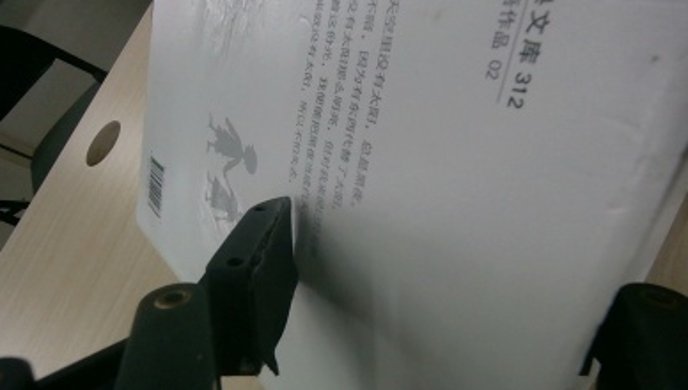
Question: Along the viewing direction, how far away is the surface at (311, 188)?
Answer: It's roughly 10.3 centimetres from the lens.

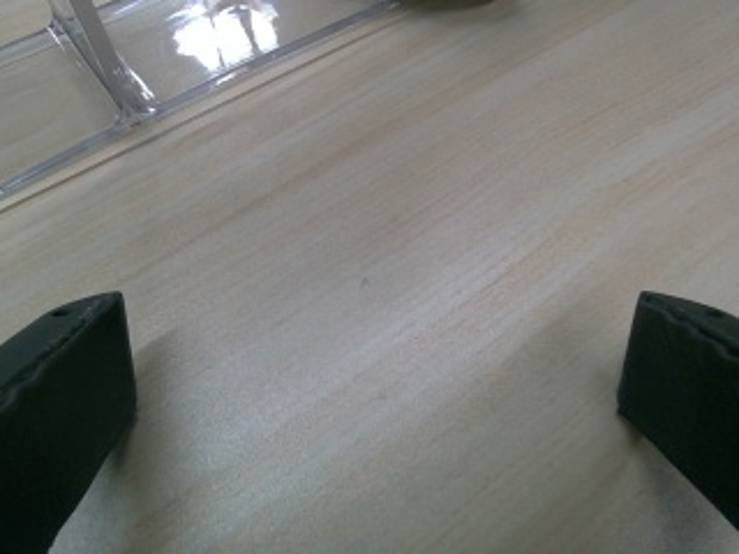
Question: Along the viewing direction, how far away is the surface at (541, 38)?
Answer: It's roughly 14.6 centimetres from the lens.

